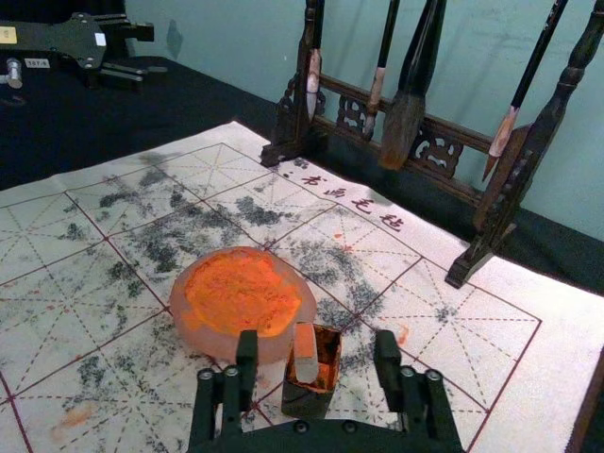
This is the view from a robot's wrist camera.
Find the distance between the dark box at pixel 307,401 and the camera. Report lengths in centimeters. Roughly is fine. 20 centimeters
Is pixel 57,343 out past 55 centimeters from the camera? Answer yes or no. no
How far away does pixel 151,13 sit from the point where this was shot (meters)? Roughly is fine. 0.78 meters
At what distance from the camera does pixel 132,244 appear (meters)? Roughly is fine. 0.32 meters
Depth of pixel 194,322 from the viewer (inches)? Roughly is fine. 9 inches
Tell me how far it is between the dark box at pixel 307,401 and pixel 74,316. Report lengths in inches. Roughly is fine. 7 inches
